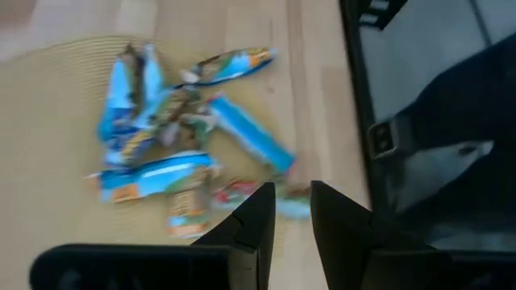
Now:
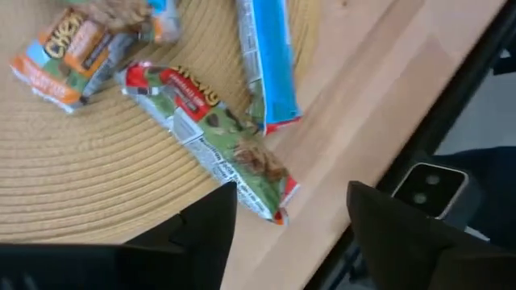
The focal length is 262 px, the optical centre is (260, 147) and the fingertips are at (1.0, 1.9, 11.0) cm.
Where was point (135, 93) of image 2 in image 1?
[225, 203]
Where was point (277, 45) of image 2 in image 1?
[260, 135]
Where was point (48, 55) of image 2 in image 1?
[183, 216]
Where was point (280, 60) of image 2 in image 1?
[267, 139]
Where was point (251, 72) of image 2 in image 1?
[259, 156]
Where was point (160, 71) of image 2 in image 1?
[229, 187]
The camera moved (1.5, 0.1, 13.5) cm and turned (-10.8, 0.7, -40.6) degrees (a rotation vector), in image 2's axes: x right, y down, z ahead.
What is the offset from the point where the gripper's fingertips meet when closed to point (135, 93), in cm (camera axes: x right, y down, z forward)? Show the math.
Match in image 1: (225, 203)
Lens distortion: small
Without the rotation = (225, 203) rotated by (10.8, -0.7, 40.6) degrees = (211, 120)
Parallax in x = 211 − 135 = 76 px
Pixels from centre = 211 − 260 = -49 px
Depth = (focal length × move right − pixels from centre × move ahead) / parallax = (262 × 1.5 − (-49) × 13.5) / 76 = (393 − (-661.5)) / 76 = 1054.5 / 76 = 13.9 cm
Right of the camera = (x − centre x) × depth / focal length = (135 − 260) × 13.9 / 262 = -6.6 cm
Down from the camera = (y − centre y) × depth / focal length = (93 − 147) × 13.9 / 262 = -2.9 cm
Offset = (right, down, depth) − fingertips = (-6.6, -2.9, 13.9) − (1.0, 1.9, 11.0) = (-7.6, -4.8, 2.9) cm
Would the fingertips close on that exact spot? no
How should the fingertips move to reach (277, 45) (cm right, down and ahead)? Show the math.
Match in image 1: (260, 135)
Lens distortion: small
Without the rotation = (260, 135) rotated by (10.8, -0.7, 40.6) degrees = (282, 91)
Parallax in y = 91 − 45 = 46 px
Pixels from centre = 91 − 147 = -56 px
Depth = (focal length × move down − pixels from centre × move ahead) / parallax = (262 × 0.1 − (-56) × 13.5) / 46 = (26.2 − (-756)) / 46 = 782.2 / 46 = 17.0 cm
Right of the camera = (x − centre x) × depth / focal length = (277 − 260) × 17.0 / 262 = 1.1 cm
Down from the camera = (y − centre y) × depth / focal length = (45 − 147) × 17.0 / 262 = -6.6 cm
Offset = (right, down, depth) − fingertips = (1.1, -6.6, 17.0) − (1.0, 1.9, 11.0) = (0.1, -8.5, 6.0) cm
Would the fingertips close on that exact spot? no
